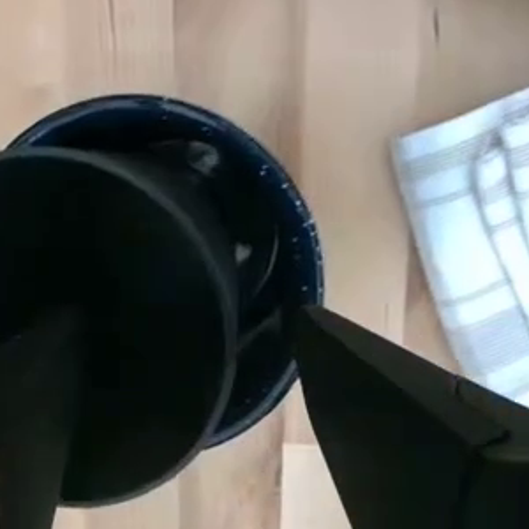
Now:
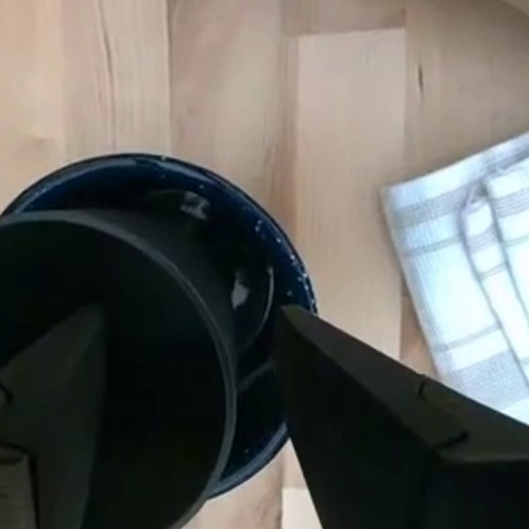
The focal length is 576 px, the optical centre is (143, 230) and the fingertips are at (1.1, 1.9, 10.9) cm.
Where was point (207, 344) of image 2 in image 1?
[208, 297]
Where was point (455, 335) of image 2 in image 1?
[462, 291]
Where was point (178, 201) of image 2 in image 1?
[184, 155]
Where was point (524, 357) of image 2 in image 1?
out of view
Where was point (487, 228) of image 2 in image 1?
[500, 179]
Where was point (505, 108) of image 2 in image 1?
[523, 55]
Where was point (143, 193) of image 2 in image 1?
[145, 142]
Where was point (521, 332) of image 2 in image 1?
out of view
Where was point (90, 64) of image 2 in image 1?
[91, 8]
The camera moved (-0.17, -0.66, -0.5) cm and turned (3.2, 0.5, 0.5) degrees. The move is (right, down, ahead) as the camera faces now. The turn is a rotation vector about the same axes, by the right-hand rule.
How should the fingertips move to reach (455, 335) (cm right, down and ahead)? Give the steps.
In image 1: (462, 291)
Lens distortion: small, but the parallax is too slight for a reliable depth
Estimated depth: about 21.7 cm
Right of the camera: about 11.9 cm
Down from the camera: about 4.0 cm
Offset = (right, down, depth) - fingertips = (11.9, 4.0, 21.7) - (1.1, 1.9, 10.9) = (10.8, 2.1, 10.8) cm
Is that point where the fingertips would close? no
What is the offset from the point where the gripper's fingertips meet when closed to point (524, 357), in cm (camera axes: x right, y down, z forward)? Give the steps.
In image 1: out of view, so can't triangulate
Estimated depth: about 21.1 cm
Right of the camera: about 14.1 cm
Down from the camera: about 4.7 cm
Offset = (right, down, depth) - fingertips = (14.1, 4.7, 21.1) - (1.1, 1.9, 10.9) = (13.0, 2.8, 10.2) cm
Is that point where the fingertips would close? no
